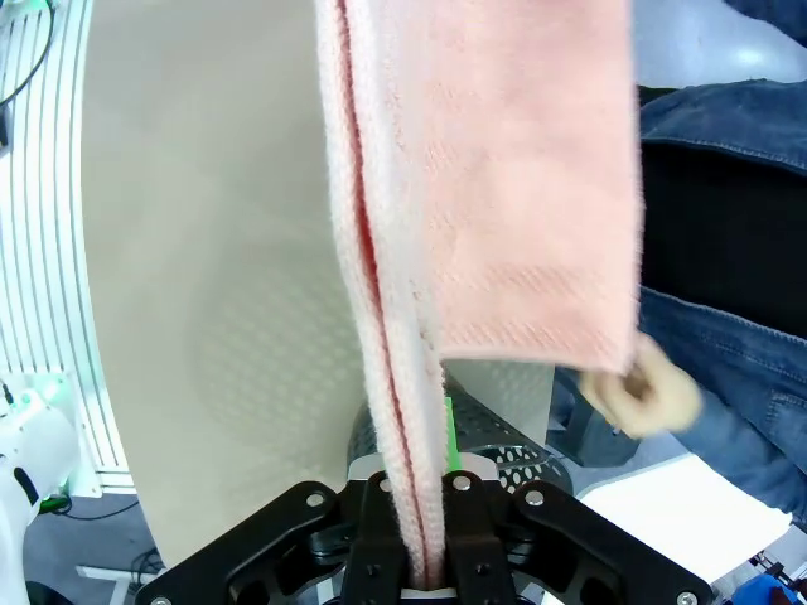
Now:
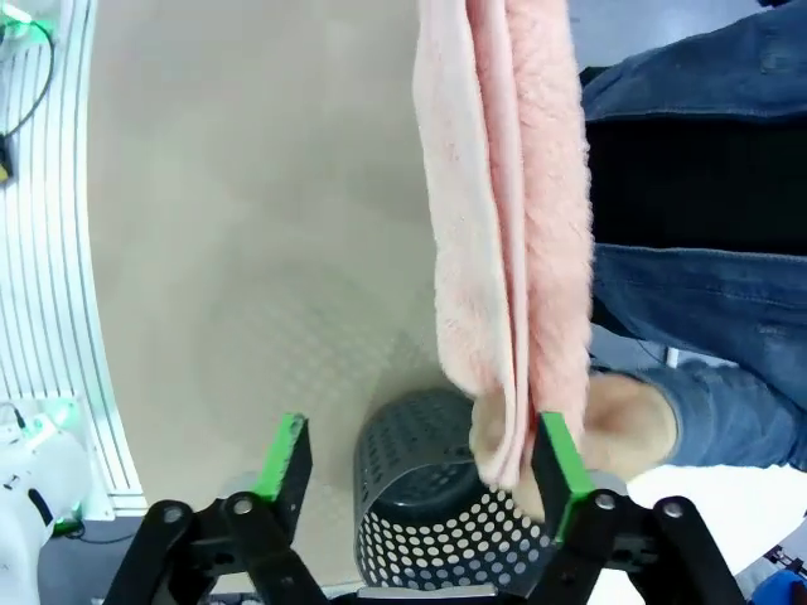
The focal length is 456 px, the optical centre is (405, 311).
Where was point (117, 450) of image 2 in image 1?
[106, 428]
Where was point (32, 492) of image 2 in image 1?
[17, 471]
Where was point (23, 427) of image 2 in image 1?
[11, 403]
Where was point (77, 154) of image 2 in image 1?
[73, 123]
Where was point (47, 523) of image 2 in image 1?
[33, 502]
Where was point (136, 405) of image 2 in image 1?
[126, 387]
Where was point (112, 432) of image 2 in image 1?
[101, 410]
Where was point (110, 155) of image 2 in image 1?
[106, 127]
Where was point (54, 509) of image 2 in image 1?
[41, 487]
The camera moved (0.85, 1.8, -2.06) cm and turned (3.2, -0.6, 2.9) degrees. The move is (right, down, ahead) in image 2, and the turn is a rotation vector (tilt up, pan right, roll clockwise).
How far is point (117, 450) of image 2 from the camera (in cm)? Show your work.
Match in image 1: (106, 428)
Lens distortion: too large to triangulate
Depth ≈ 64.1 cm
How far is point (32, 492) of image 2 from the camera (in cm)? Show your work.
Match in image 1: (17, 471)
Lens distortion: too large to triangulate
Depth ≈ 44.9 cm
